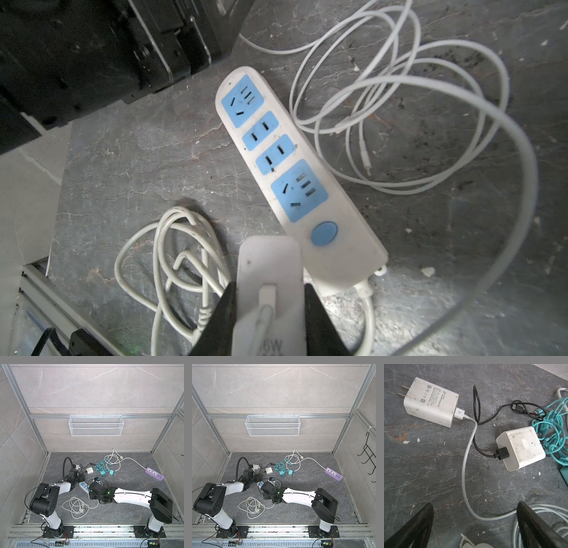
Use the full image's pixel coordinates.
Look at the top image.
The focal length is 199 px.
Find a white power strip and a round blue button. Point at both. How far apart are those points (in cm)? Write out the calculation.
White power strip: pixel (288, 172), depth ≈ 15.4 cm
Round blue button: pixel (324, 233), depth ≈ 13.8 cm
Difference in the image plane ≈ 4.6 cm
Depth difference = 15.4 - 13.8 = 1.6 cm
Total distance = sqrt(difference in the image plane^2 + depth difference^2) = sqrt(4.6^2 + 1.6^2) = 4.9 cm
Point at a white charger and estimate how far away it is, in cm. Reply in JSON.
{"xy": [268, 261], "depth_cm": 8.7}
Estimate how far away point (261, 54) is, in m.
0.205
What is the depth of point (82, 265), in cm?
30.8
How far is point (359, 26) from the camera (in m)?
0.168
